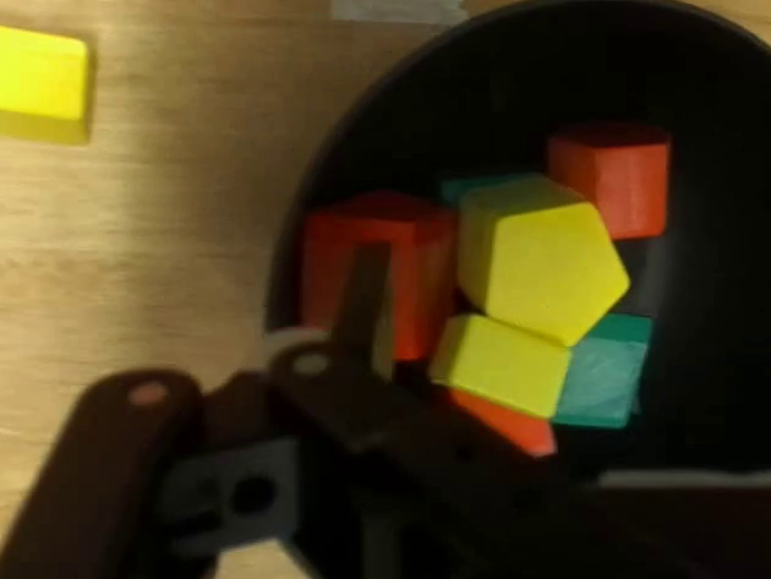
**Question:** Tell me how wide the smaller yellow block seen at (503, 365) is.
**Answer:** Roughly 0.019 m

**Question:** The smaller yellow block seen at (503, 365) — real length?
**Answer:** Roughly 0.033 m

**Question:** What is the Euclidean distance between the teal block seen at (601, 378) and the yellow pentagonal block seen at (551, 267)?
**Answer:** Roughly 0.041 m

